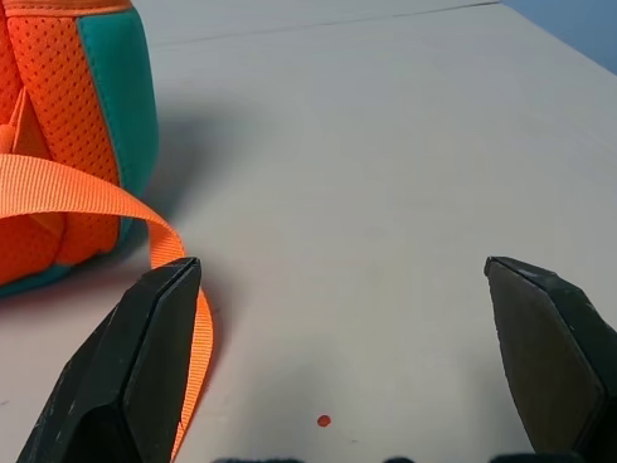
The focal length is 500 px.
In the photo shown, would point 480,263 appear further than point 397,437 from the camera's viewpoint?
Yes

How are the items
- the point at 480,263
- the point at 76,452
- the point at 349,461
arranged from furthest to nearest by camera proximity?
the point at 480,263
the point at 349,461
the point at 76,452

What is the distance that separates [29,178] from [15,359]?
7.7cm

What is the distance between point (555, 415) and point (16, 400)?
178mm

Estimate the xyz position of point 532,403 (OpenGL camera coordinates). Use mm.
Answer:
(45, -35, -98)

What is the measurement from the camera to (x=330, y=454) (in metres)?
0.159

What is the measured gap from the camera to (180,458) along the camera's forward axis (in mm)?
158

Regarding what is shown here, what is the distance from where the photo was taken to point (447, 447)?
6.31 inches

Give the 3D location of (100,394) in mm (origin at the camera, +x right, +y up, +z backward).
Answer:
(-32, -25, -74)

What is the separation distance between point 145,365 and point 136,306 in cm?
1.4

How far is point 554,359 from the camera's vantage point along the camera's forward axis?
90 mm

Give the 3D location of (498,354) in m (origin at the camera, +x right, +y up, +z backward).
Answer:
(0.073, -0.047, -0.189)

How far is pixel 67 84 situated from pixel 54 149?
2.5 centimetres

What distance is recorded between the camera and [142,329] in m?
0.088

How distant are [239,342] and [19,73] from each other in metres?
0.132

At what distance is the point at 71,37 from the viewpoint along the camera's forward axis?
0.188 m

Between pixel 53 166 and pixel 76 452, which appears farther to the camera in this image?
pixel 53 166

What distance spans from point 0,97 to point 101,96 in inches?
1.39

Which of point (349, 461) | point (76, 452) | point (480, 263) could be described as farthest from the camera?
point (480, 263)

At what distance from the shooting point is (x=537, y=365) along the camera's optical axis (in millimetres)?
97

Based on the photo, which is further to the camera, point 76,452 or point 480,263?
point 480,263

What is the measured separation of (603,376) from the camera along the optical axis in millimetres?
77

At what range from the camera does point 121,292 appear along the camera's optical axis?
0.217 m
